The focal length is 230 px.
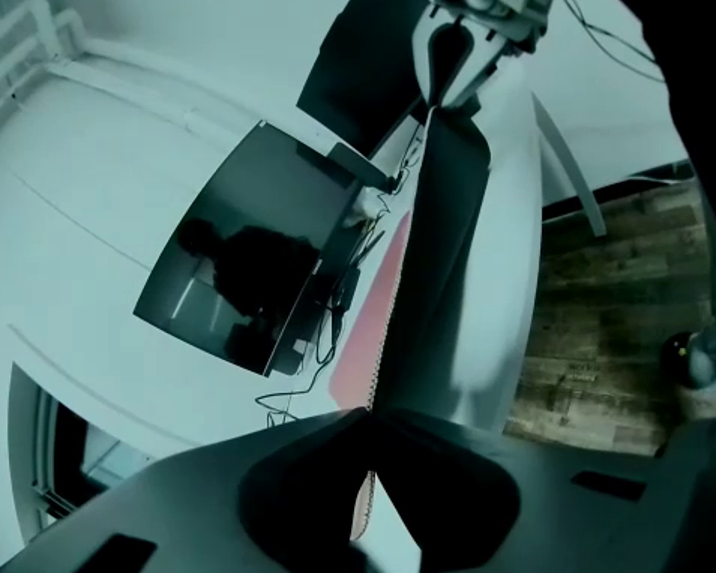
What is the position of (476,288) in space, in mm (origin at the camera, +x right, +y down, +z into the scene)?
(133, 1, 236)

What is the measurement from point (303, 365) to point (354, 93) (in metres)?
0.824

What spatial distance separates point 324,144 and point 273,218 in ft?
1.519

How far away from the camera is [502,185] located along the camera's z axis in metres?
0.279

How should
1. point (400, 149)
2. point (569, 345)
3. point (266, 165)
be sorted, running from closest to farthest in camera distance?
point (266, 165)
point (569, 345)
point (400, 149)

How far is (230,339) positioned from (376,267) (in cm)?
38.6

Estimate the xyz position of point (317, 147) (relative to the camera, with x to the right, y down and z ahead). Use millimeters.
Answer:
(-160, -545, 814)

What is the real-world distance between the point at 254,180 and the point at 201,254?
0.230 m

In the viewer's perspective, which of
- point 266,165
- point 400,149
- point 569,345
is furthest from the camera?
point 400,149

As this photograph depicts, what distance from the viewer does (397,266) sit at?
0.434 metres

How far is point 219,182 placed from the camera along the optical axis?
50.6 cm

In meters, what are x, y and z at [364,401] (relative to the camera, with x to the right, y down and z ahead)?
(0.008, 0.168, 0.308)

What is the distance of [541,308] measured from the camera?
821 mm

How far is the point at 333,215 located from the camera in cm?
62.1

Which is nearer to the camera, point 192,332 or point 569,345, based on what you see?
point 192,332

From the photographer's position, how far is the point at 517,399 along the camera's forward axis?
722mm

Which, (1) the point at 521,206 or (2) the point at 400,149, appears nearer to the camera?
(1) the point at 521,206

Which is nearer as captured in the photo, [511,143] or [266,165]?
[511,143]

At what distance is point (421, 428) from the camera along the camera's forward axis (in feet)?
0.245

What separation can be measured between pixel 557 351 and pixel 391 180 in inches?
35.88

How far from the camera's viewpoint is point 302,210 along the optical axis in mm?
586

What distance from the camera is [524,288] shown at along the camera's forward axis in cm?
18.5

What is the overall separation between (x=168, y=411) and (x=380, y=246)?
33.06 inches
